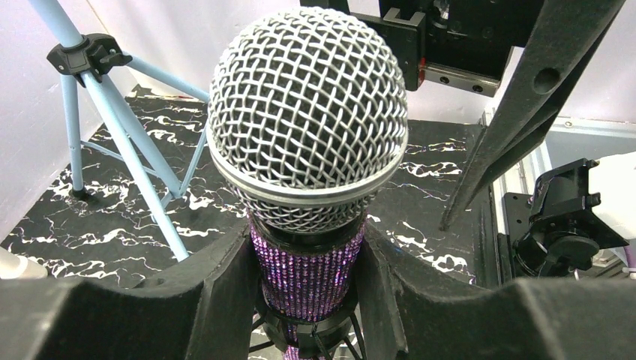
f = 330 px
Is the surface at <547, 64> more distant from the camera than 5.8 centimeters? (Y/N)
Y
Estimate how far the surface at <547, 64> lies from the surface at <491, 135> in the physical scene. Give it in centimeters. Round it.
3 centimeters
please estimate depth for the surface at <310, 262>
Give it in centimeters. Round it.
10 centimeters
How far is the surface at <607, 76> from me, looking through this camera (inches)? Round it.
20 inches
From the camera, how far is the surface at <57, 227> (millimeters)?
513 millimeters
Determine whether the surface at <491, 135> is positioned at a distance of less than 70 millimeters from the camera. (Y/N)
N
